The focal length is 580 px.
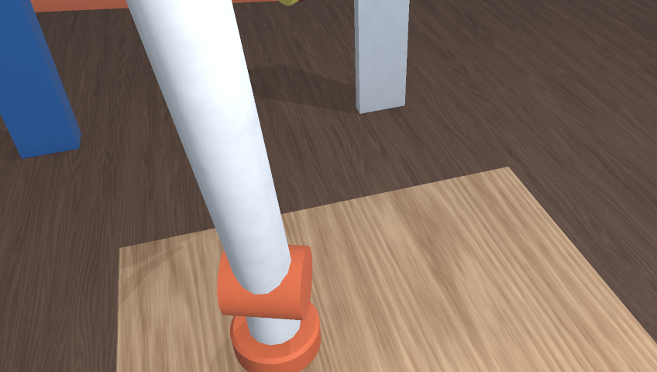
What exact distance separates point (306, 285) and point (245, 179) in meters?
0.196

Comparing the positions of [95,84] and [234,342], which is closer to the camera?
[234,342]

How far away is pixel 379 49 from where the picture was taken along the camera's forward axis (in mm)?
2123

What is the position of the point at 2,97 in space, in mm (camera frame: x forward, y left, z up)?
(1992, 1115, 304)

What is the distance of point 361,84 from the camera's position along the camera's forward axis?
219.7 centimetres

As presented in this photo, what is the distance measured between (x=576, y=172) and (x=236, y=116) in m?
1.795

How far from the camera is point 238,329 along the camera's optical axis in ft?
2.087

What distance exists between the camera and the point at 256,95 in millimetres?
2428

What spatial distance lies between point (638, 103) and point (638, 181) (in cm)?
50.4

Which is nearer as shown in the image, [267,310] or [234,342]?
[267,310]

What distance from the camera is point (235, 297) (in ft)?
1.852

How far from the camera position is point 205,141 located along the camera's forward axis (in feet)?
1.284

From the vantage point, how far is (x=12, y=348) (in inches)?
59.19

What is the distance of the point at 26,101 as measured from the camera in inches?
79.67

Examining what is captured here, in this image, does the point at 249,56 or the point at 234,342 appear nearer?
the point at 234,342

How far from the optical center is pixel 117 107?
2408 millimetres

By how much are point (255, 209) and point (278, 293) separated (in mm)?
129

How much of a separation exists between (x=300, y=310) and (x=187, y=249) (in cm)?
27.9

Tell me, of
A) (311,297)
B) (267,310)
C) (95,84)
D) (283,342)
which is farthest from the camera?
(95,84)

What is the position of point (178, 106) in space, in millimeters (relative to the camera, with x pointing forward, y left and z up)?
(371, 96, 51)

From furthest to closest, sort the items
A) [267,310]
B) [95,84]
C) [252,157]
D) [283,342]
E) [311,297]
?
[95,84]
[311,297]
[283,342]
[267,310]
[252,157]

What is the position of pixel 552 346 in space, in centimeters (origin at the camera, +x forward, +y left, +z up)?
(64.1, -24.7, -17.7)

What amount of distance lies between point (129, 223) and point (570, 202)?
1.396 metres
